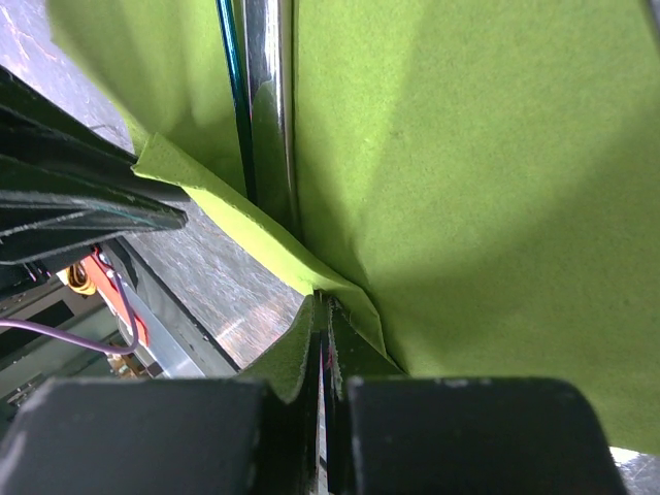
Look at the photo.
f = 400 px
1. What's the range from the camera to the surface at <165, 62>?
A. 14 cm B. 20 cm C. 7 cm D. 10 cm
A
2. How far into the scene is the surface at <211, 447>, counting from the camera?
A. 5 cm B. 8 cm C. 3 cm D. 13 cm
C
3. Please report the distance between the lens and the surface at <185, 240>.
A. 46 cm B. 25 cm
B
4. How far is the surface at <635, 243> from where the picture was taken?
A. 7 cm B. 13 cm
A
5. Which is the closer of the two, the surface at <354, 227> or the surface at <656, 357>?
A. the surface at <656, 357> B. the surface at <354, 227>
A
